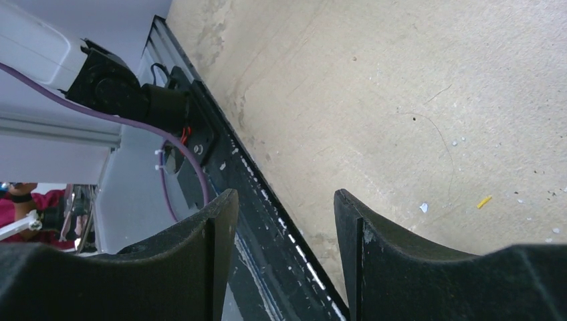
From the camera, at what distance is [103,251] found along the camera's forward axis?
71.9 centimetres

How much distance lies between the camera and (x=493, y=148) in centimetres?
16.0

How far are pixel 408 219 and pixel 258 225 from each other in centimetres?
15.6

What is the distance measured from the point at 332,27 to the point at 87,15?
52.1 cm

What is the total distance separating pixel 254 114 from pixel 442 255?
27.9cm

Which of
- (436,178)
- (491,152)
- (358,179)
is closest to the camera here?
(491,152)

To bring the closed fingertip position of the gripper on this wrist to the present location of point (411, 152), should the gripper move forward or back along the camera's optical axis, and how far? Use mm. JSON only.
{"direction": "forward", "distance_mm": 44}

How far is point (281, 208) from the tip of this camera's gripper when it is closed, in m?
0.139

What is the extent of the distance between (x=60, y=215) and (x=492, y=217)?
5.756ft

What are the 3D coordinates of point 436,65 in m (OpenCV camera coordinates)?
(0.097, -0.064, 0.187)

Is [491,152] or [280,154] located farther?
[280,154]

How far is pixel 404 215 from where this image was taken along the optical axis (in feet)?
0.637

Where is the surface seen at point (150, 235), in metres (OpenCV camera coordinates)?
(-0.242, 0.125, 0.501)

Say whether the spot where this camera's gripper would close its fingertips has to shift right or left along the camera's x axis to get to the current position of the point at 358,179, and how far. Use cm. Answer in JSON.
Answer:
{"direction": "right", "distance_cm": 5.5}

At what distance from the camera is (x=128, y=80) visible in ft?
1.124

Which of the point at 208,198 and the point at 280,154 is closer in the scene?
the point at 280,154

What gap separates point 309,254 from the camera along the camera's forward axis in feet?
0.832

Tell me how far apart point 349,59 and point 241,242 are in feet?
0.690

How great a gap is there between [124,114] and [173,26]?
26.1 centimetres

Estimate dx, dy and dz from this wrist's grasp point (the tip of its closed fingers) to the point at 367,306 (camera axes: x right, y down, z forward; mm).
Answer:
(26, 28, -61)

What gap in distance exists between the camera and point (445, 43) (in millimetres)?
184

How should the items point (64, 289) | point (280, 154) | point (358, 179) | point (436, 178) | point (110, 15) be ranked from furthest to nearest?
1. point (110, 15)
2. point (280, 154)
3. point (358, 179)
4. point (436, 178)
5. point (64, 289)

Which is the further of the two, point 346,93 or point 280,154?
point 280,154

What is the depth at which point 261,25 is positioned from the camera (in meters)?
0.330

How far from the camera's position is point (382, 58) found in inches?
8.49

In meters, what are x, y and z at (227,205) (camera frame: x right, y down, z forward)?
(-0.026, 0.017, 0.120)

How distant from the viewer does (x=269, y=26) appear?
318mm
